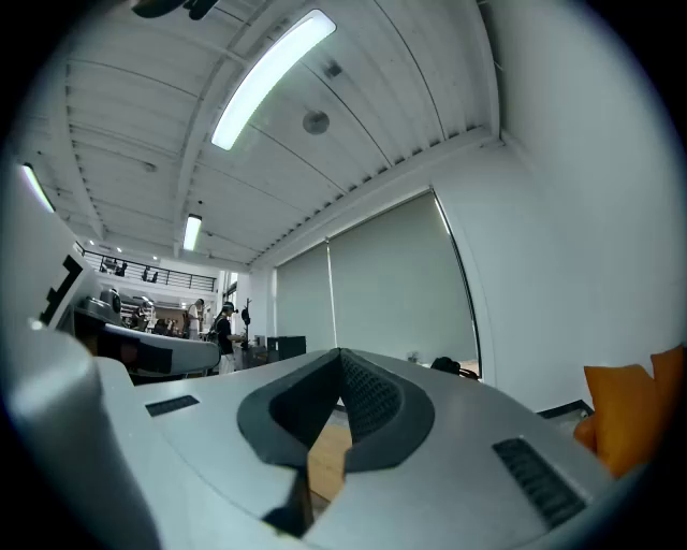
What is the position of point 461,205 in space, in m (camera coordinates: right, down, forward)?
(1.123, -0.623, 1.295)

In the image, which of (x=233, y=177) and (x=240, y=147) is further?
(x=233, y=177)

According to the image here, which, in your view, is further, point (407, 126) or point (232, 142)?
point (407, 126)

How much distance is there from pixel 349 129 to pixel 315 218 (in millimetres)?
1443

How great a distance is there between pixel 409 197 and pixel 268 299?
10.638ft

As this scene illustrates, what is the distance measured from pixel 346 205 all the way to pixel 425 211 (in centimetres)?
102.7

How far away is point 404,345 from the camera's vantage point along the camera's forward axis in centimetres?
160.0

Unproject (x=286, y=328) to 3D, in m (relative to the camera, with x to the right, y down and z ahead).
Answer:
(-1.143, 1.136, 2.986)

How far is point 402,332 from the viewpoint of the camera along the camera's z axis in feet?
5.392

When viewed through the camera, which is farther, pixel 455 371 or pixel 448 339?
pixel 448 339

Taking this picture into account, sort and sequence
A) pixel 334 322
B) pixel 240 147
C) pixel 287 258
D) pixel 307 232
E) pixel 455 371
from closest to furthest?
pixel 455 371 < pixel 240 147 < pixel 334 322 < pixel 307 232 < pixel 287 258

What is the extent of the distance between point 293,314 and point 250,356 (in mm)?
1098

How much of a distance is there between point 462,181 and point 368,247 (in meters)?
1.333

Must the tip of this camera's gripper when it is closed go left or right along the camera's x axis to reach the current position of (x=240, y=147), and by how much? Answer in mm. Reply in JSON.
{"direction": "left", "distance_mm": 1024}

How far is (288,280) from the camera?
320.1cm

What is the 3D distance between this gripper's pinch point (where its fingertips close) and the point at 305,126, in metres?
1.391

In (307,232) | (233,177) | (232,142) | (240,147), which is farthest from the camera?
(307,232)

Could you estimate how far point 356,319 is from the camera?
6.659ft

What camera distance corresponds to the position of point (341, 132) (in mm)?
1297

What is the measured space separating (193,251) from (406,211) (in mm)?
4312

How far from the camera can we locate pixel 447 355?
4.306 ft

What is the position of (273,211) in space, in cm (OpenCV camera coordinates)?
(-107.7, -90.4, 226.4)

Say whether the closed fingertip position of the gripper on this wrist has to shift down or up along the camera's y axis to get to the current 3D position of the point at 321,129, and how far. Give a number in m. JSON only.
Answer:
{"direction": "up", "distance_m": 1.059}

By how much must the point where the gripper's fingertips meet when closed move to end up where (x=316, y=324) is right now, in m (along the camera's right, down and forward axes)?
(-0.440, 0.817, 2.383)

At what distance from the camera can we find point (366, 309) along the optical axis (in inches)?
77.57

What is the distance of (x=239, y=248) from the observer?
3167 millimetres

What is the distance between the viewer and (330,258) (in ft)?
8.343
